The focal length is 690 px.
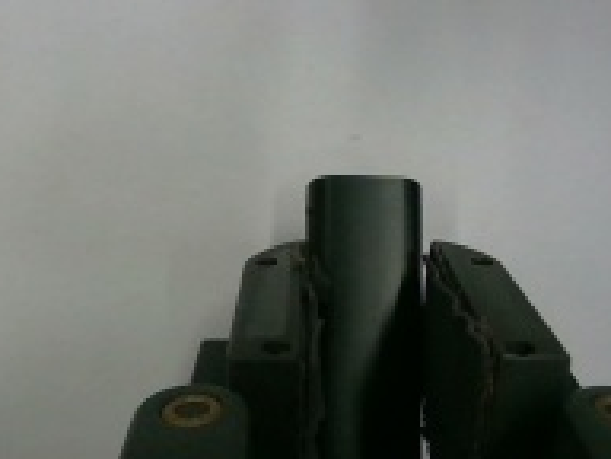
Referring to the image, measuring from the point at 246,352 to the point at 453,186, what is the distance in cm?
7.5

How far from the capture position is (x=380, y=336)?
3.56 inches

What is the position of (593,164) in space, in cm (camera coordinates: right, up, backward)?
(5.7, 1.3, -13.8)

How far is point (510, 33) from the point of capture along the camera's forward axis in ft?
0.486

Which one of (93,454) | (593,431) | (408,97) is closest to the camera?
(593,431)

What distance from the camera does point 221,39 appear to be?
14.7cm

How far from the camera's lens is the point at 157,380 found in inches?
4.85

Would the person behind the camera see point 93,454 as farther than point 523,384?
Yes

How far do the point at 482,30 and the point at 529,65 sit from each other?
0.49 inches

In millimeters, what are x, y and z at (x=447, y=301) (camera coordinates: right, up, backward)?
(18, -9, -85)

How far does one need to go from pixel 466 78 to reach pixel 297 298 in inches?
3.08

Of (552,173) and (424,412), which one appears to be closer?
(424,412)

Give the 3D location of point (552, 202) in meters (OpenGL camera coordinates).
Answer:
(0.048, 0.005, -0.135)

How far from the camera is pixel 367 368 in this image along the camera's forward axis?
0.291 feet

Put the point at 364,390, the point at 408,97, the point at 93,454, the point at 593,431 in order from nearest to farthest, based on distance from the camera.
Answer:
the point at 593,431 < the point at 364,390 < the point at 93,454 < the point at 408,97

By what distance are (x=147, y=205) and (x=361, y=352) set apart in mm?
63

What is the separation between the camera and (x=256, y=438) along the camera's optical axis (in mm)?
74

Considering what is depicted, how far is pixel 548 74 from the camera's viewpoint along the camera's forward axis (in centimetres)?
14.5

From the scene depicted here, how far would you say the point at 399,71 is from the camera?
145 mm

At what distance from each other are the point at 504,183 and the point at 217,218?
0.185 ft

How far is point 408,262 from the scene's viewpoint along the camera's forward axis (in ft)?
0.309

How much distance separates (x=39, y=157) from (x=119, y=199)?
1.9 centimetres

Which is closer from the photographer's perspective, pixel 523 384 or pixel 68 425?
pixel 523 384
